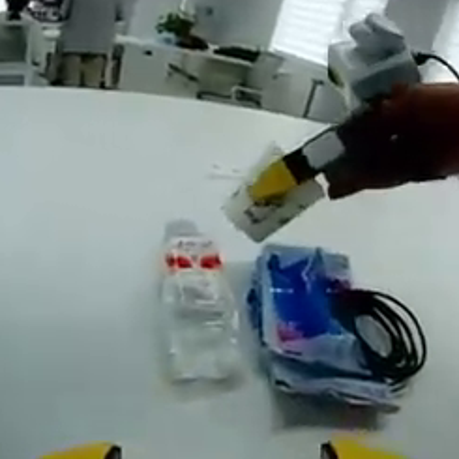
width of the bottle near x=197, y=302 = 6 cm
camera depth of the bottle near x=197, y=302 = 30 cm
